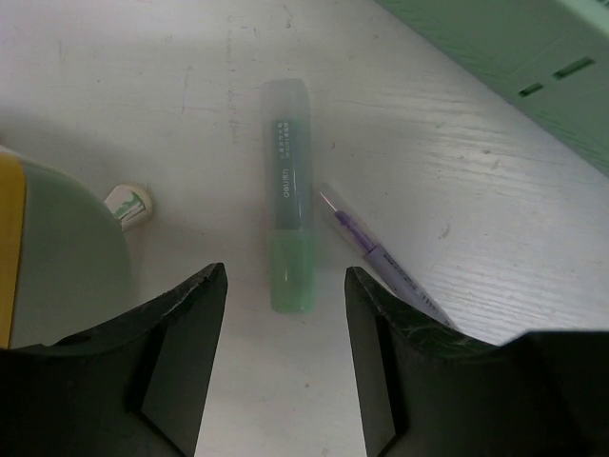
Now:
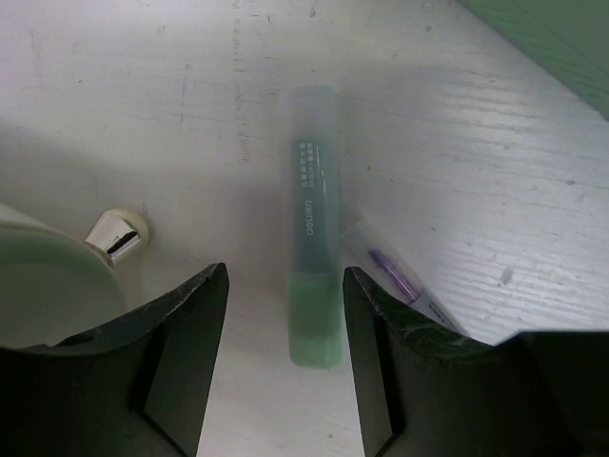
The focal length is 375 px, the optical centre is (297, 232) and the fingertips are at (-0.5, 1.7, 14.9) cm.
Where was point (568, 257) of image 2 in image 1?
[490, 213]
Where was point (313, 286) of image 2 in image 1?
[290, 240]
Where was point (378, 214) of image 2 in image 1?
[341, 181]
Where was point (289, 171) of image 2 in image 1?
[269, 146]
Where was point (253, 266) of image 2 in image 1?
[240, 229]
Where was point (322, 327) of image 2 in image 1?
[298, 278]
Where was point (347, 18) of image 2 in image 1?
[315, 29]
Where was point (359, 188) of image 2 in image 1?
[326, 161]
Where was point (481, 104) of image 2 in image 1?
[417, 93]
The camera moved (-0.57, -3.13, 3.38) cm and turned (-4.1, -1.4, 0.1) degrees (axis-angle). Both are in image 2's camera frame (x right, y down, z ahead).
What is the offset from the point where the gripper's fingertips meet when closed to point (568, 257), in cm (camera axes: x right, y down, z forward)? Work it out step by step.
In image 1: (490, 213)
Lens distortion: small
With the camera's turn undone = (490, 213) rotated by (4.1, 1.4, -0.1) degrees = (503, 185)
Disparity in y = 185 - 257 = -72 px
Pixels from centre = 185 - 232 = -47 px
Depth = (focal length * move down - pixels from centre * move ahead) / disparity = (375 * (-3.13) - (-47) * 3.38) / (-72) = (-1173.75 - (-158.86)) / (-72) = -1014.89 / (-72) = 14.1 cm
Right of the camera ~ 10.4 cm
Down from the camera ~ 1.0 cm
From the fingertips = (right, down, depth) - fingertips = (10.4, 1.0, 14.1) - (-0.5, 1.7, 14.9) = (10.9, -0.7, -0.8) cm
Between the fingers? no
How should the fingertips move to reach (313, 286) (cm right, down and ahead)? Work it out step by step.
In image 1: (290, 240)
Lens distortion: small
With the camera's turn undone = (290, 240) rotated by (4.1, 1.4, -0.1) degrees = (299, 213)
Disparity in y = 213 - 286 = -73 px
Pixels from centre = 213 - 232 = -19 px
Depth = (focal length * move down - pixels from centre * move ahead) / disparity = (375 * (-3.13) - (-19) * 3.38) / (-73) = (-1173.75 - (-64.22)) / (-73) = -1109.53 / (-73) = 15.2 cm
Right of the camera = (x - centre x) * depth / focal length = (313 - 297) * 15.2 / 375 = 0.6 cm
Down from the camera = (y - centre y) * depth / focal length = (286 - 232) * 15.2 / 375 = 2.2 cm
From the fingertips = (right, down, depth) - fingertips = (0.6, 2.2, 15.2) - (-0.5, 1.7, 14.9) = (1.1, 0.5, 0.3) cm
Between the fingers? yes
